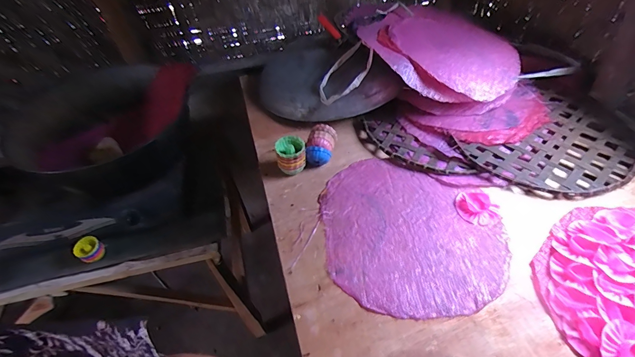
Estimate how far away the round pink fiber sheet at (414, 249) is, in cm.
63.3
